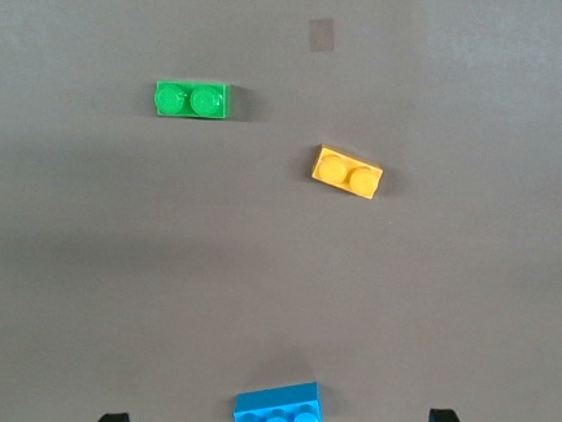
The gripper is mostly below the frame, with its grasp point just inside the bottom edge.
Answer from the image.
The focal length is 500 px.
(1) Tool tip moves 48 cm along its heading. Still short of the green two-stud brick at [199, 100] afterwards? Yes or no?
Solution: no
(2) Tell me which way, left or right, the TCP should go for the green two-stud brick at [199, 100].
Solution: left
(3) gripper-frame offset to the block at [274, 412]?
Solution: 3.4 cm to the left, 17.0 cm down, 37.2 cm forward
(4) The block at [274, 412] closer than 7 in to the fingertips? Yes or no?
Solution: no
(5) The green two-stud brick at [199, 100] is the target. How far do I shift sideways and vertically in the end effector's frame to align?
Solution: 9.3 cm to the left, 15.2 cm up
